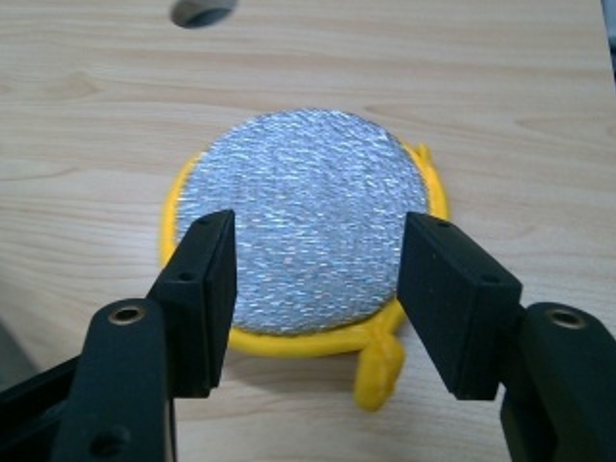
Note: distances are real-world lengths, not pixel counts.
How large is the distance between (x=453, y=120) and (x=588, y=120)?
62 millimetres

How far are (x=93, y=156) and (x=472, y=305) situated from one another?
22.4 centimetres

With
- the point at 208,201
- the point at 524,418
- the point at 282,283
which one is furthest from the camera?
the point at 208,201

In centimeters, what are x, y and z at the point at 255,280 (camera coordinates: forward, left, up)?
(15.1, 1.9, -1.8)

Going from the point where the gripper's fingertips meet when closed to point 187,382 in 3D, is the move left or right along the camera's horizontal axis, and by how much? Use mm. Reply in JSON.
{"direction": "left", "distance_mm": 24}

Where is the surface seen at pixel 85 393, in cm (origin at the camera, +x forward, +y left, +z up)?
(5.1, 2.8, -2.0)

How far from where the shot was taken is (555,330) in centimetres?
6.7

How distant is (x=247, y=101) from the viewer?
23.9 centimetres

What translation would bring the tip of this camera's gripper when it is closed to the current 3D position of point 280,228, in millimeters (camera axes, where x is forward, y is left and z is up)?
(47, 13, 8)

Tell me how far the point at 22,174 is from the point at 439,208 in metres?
0.226

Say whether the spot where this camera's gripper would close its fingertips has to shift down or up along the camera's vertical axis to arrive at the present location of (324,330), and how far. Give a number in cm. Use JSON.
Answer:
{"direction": "down", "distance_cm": 2.7}

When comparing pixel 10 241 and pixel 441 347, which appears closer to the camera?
pixel 441 347

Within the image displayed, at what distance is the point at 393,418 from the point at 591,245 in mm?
109

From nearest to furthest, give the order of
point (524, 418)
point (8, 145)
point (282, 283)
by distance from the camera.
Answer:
point (524, 418)
point (282, 283)
point (8, 145)

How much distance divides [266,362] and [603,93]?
211 millimetres

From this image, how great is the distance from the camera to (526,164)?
20.0 cm

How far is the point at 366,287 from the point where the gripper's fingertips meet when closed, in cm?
4.1

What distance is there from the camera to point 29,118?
0.253 metres

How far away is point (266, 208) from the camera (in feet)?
0.539

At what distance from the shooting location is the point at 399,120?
22.1cm

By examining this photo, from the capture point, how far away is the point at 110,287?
7.41 inches

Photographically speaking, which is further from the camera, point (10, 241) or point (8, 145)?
point (8, 145)

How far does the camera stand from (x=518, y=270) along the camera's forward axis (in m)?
0.175

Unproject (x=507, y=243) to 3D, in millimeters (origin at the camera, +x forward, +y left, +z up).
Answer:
(182, -84, -5)

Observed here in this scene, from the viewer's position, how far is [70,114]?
0.819 ft

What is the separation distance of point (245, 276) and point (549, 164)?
0.492 feet

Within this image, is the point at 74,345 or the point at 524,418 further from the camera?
the point at 74,345
